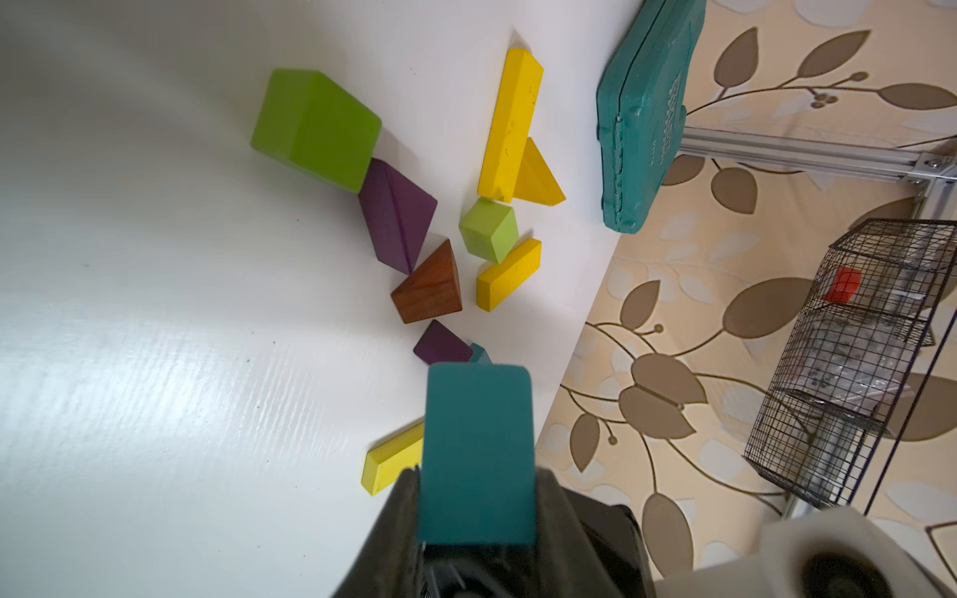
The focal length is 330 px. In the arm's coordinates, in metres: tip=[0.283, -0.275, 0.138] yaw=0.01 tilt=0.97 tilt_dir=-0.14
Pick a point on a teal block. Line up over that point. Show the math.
Teal block: pixel (476, 484)
Going straight down, the gripper lands at: (258, 325)
Offset right in the image ≈ -0.006 m, after correcting for the viewing angle (in raw pixels, the point is right of the landing spot)
Offset up in the image ≈ 0.014 m, after correcting for the viewing angle (in raw pixels, the point is below the landing spot)
Image right, in the arm's axes = (cos(yaw), sin(yaw)) = (cos(0.01), sin(0.01)) = (1.000, 0.010)
Image up, in the arm's axes = (-sin(yaw), cos(yaw)) = (-0.010, 1.000)
Move = offset right × image right + offset up × image up = -0.006 × (1.000, 0.010) + 0.014 × (-0.010, 1.000) = (-0.006, 0.014) m
Target = tip + move = (0.283, -0.275) + (-0.006, 0.014) = (0.277, -0.261) m
Distance to move = √((-0.006)² + 0.014²) = 0.015 m
Lined up to begin with (within 0.02 m)? 0.015 < 0.02, so yes
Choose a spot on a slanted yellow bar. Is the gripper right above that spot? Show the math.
Slanted yellow bar: pixel (503, 277)
Going straight down, the gripper lands at: (258, 325)
Offset right in the image ≈ 0.180 m
Offset up in the image ≈ -0.057 m, after correcting for the viewing angle (in raw pixels, the point is above the landing spot)
Image right, in the arm's axes = (cos(yaw), sin(yaw)) = (cos(0.01), sin(0.01)) = (1.000, 0.010)
Image up, in the arm's axes = (-sin(yaw), cos(yaw)) = (-0.010, 1.000)
Move = offset right × image right + offset up × image up = 0.180 × (1.000, 0.010) + (-0.057) × (-0.010, 1.000) = (0.181, -0.055) m
Target = tip + move = (0.283, -0.275) + (0.181, -0.055) = (0.464, -0.330) m
Distance to move = √(0.181² + (-0.055)²) = 0.189 m
Lined up (within 0.02 m)? 0.189 ≥ 0.02, so no
